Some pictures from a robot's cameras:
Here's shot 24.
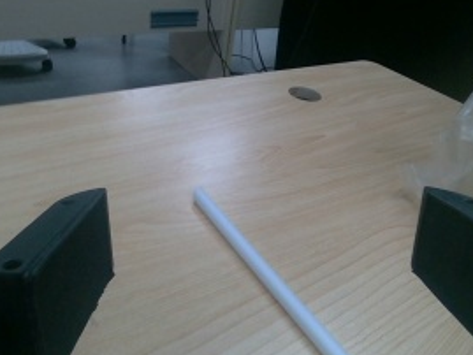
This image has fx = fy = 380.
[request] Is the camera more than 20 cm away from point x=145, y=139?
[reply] Yes
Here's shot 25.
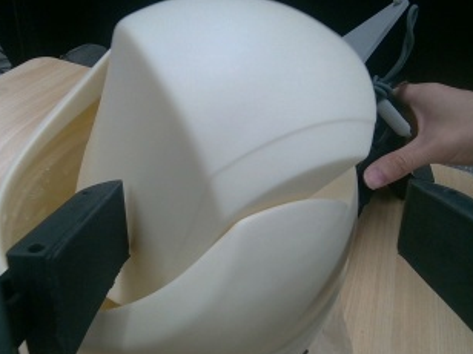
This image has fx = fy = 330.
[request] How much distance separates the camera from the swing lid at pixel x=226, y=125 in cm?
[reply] 8.2 cm
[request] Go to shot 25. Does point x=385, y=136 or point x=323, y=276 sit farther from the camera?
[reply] Point x=385, y=136
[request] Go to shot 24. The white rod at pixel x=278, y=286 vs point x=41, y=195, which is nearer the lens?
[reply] The white rod at pixel x=278, y=286
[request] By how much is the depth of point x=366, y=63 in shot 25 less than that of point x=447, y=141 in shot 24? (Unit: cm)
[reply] 11.3 cm
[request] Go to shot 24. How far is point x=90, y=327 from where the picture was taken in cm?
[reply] 22.4 cm
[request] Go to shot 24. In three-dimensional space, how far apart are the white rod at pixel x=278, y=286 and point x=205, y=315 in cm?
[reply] 5.5 cm
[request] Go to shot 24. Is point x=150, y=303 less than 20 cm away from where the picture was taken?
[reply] No
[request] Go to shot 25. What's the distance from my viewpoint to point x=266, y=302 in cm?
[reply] 8.3 cm
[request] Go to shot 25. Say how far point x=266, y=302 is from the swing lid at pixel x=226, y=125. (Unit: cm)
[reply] 4.5 cm
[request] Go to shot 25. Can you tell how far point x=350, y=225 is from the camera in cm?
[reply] 10.1 cm
